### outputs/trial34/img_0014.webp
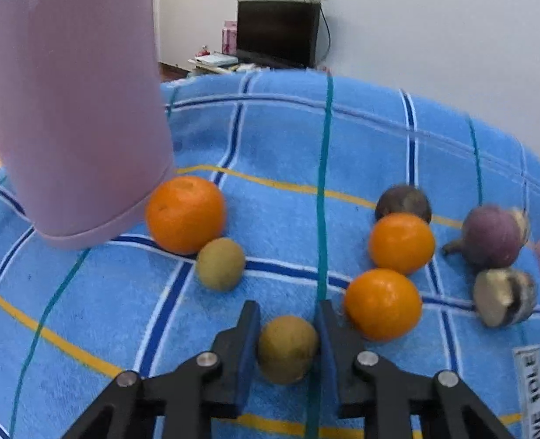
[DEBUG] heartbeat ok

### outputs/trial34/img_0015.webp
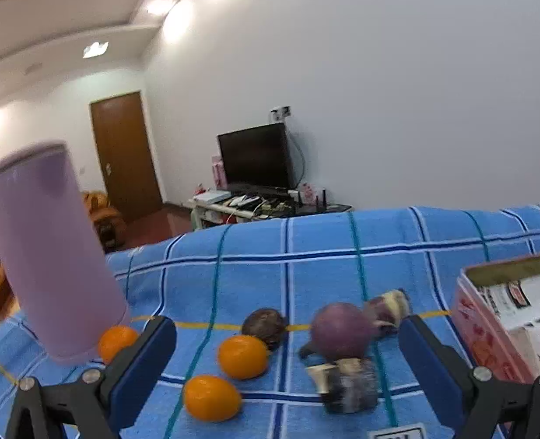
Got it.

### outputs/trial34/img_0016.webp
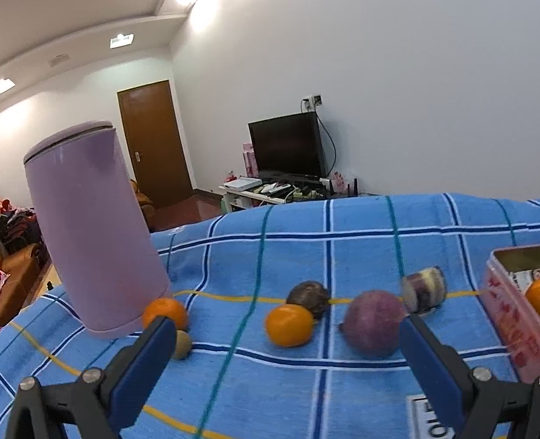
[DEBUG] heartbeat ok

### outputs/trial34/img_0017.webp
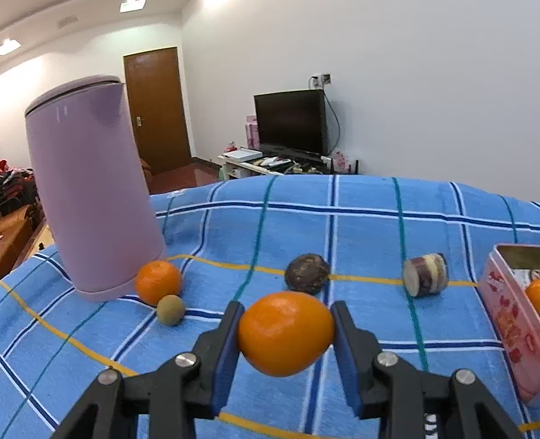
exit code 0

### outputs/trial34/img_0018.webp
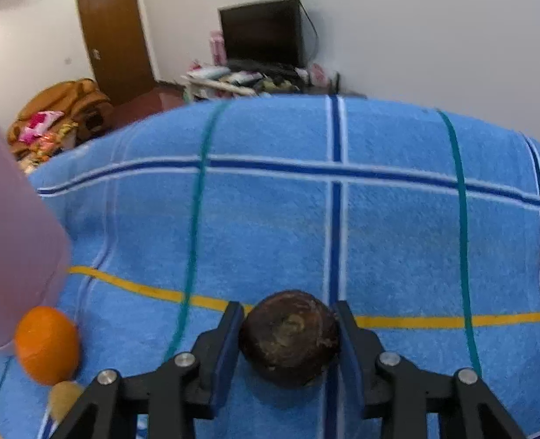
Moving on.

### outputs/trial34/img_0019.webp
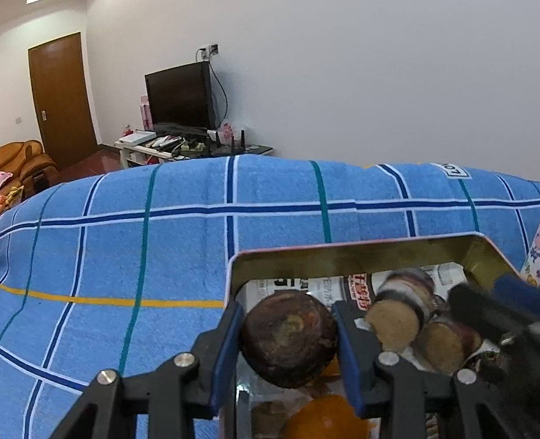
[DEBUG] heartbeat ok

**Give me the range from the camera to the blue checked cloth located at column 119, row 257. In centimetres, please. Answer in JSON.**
{"estimate_cm": 21}

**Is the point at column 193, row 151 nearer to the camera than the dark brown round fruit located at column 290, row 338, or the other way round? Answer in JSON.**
{"estimate": "dark brown round fruit located at column 290, row 338"}

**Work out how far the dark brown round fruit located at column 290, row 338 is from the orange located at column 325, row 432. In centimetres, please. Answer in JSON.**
{"estimate_cm": 5}

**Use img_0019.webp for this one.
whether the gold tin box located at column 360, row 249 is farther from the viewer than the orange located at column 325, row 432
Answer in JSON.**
{"estimate": true}

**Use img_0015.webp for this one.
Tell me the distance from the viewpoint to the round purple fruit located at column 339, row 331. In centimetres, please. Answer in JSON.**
{"estimate_cm": 17}

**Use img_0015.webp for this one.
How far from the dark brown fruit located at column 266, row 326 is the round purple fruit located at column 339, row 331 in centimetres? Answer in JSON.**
{"estimate_cm": 7}

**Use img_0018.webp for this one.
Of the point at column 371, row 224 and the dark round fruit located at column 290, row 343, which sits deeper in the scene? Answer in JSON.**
{"estimate": "point at column 371, row 224"}

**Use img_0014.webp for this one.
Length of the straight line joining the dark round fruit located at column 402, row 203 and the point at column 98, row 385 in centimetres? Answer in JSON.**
{"estimate_cm": 21}

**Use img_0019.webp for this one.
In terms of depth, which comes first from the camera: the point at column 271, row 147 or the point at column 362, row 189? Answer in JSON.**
{"estimate": "point at column 362, row 189"}

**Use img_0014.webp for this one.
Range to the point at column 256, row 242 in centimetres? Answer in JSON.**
{"estimate_cm": 16}

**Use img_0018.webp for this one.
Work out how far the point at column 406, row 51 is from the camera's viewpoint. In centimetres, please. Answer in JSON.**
{"estimate_cm": 94}

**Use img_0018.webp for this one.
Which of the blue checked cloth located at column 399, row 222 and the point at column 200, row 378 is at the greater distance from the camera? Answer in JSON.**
{"estimate": "blue checked cloth located at column 399, row 222"}

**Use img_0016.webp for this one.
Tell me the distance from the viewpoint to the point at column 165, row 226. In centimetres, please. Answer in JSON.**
{"estimate_cm": 329}

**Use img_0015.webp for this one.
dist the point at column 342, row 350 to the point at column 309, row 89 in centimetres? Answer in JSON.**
{"estimate_cm": 166}

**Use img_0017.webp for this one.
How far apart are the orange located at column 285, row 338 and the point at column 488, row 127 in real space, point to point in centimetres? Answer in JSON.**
{"estimate_cm": 135}

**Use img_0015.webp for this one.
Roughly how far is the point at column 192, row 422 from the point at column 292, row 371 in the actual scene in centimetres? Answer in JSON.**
{"estimate_cm": 9}

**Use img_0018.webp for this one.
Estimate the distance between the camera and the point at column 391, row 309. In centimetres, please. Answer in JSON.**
{"estimate_cm": 12}

